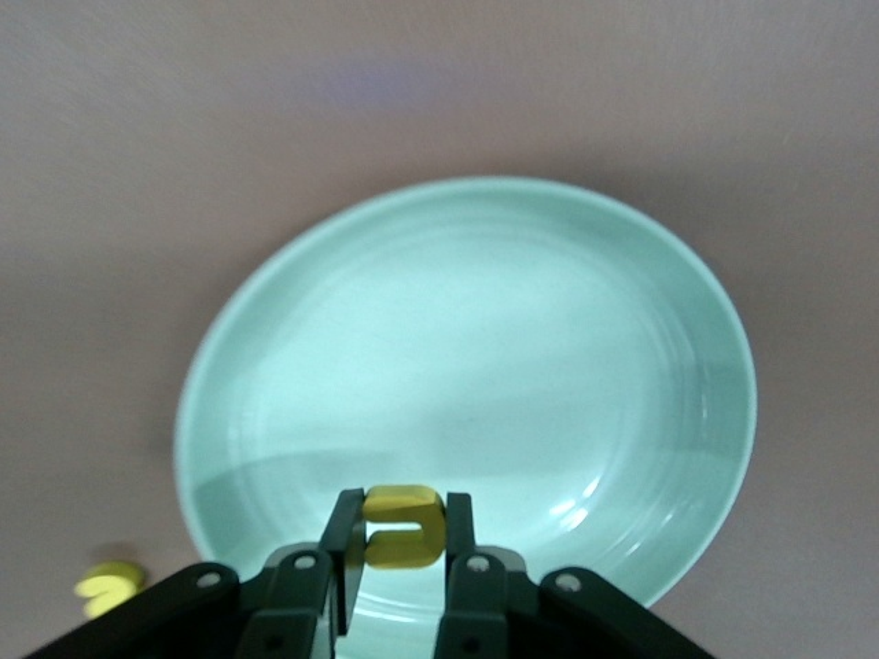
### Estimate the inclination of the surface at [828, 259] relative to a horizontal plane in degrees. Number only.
0

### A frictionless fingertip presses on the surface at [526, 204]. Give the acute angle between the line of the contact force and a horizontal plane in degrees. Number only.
36

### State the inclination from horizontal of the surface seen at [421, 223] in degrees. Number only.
41

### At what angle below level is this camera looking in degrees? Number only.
69

